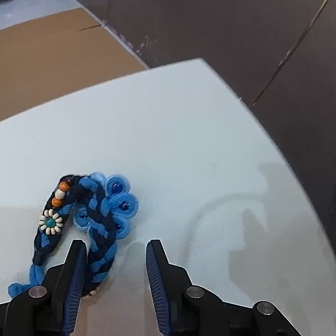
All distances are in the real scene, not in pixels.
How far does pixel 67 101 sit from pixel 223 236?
148mm

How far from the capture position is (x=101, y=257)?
0.110m

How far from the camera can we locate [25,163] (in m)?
0.134

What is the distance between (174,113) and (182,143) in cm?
2.7

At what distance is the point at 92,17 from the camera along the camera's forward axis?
96.4 cm

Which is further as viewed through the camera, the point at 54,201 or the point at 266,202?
the point at 266,202

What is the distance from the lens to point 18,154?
0.135m

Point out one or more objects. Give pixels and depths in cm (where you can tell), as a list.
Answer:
- white table [190,132]: 18.2 cm
- blue braided bracelet [88,225]

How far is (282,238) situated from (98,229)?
13.8cm

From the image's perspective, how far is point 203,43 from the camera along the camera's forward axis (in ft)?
2.033

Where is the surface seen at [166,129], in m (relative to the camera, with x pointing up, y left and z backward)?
(0.028, 0.000, -0.177)

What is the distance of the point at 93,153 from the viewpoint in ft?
0.497

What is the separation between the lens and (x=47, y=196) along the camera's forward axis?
0.130m

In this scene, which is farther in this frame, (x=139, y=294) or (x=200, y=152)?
(x=200, y=152)

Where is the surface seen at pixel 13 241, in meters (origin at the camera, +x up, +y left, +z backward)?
(-0.042, 0.088, -0.111)

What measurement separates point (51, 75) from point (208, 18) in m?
0.558

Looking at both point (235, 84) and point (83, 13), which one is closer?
point (235, 84)

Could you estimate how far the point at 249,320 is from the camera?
70 mm
